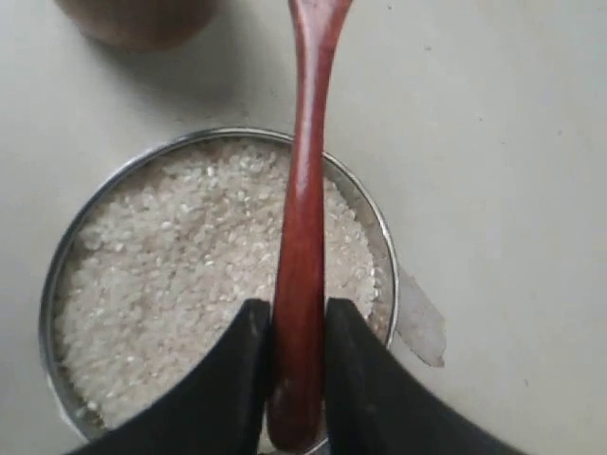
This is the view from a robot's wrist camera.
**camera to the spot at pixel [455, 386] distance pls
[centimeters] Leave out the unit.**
30.4

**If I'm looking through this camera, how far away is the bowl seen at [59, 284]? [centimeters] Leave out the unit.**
15.9

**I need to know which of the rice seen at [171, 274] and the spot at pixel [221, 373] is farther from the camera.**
rice seen at [171, 274]

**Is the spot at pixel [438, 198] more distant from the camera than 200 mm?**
Yes.

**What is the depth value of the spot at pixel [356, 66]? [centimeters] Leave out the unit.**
26.3

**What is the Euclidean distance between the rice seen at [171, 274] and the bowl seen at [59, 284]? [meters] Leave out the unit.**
0.038

